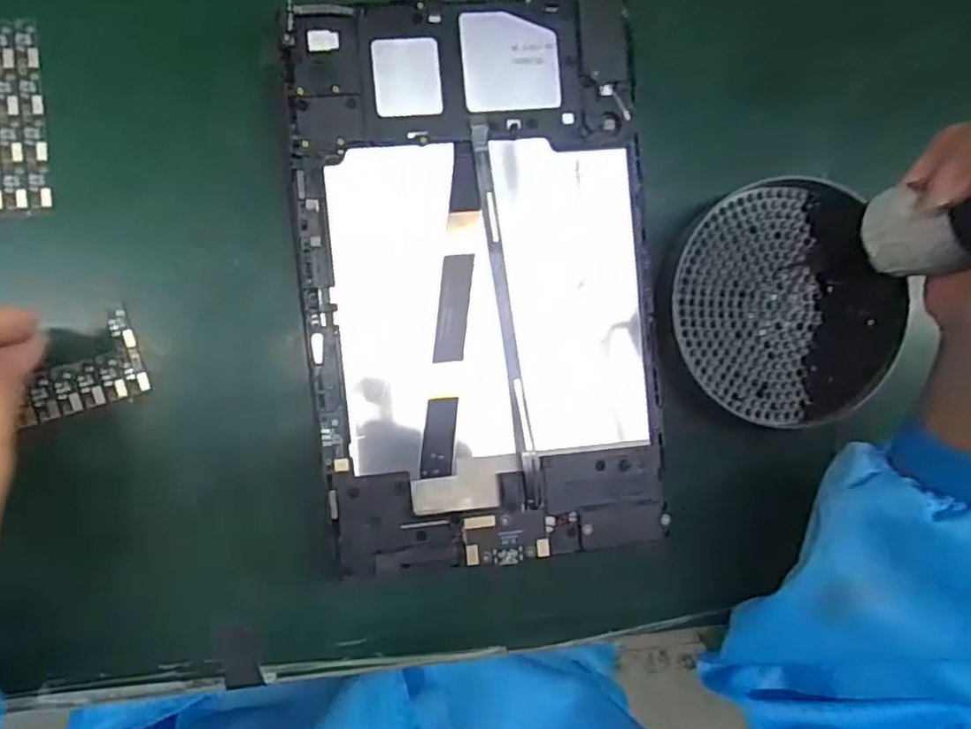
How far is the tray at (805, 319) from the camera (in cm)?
29.8
